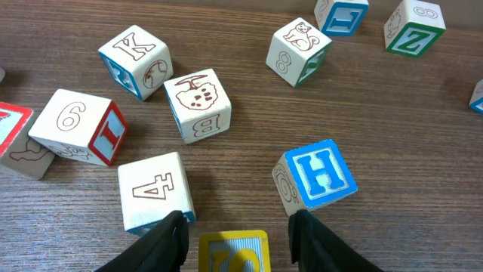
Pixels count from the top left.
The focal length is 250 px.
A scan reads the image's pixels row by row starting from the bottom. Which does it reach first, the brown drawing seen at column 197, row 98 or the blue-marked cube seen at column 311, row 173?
the blue-marked cube

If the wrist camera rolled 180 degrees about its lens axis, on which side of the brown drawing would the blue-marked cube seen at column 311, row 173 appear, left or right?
left

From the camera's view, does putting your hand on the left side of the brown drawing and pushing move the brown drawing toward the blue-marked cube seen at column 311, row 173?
yes

